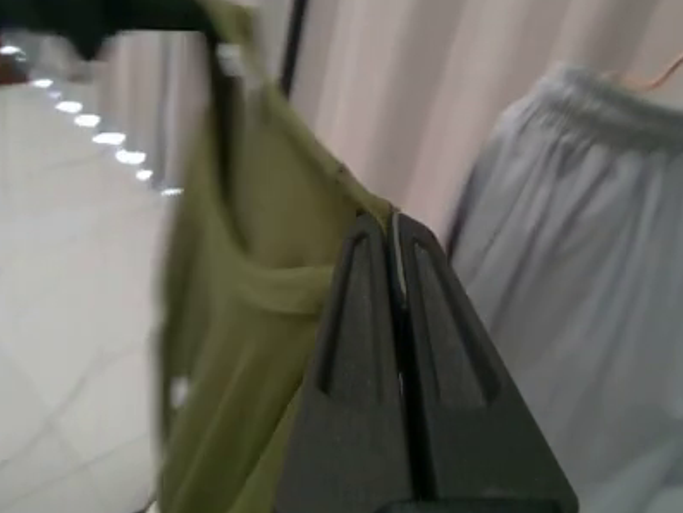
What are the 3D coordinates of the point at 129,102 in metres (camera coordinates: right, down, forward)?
(-0.853, -0.620, 2.221)

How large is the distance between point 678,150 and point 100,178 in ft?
6.765

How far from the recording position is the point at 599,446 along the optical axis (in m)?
0.513

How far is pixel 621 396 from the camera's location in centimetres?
48.4

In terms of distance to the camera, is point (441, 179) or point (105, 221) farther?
point (105, 221)

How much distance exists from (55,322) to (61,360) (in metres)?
0.143

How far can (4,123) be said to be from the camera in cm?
231.2

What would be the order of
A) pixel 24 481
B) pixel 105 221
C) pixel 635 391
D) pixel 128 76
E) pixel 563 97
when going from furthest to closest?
pixel 128 76 > pixel 105 221 > pixel 24 481 > pixel 635 391 > pixel 563 97

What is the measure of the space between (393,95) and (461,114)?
7.53 inches

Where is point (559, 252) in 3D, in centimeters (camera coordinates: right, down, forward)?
(15.9, -0.3, 40.9)

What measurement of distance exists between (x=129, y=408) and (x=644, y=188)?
45.05 inches

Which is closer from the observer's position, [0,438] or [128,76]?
[0,438]

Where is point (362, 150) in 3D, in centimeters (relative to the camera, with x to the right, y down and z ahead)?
(5.3, -28.3, 148.7)

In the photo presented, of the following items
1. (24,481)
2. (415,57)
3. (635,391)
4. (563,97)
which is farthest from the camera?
(415,57)

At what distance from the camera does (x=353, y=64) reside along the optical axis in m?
1.444

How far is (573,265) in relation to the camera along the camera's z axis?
41.8 centimetres

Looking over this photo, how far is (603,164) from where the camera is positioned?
376 millimetres

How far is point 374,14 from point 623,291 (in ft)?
3.689

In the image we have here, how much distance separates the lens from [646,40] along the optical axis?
0.997m

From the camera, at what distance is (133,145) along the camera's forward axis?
90.22 inches

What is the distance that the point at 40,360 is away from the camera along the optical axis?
4.228 feet

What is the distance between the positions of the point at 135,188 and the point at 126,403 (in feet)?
3.446
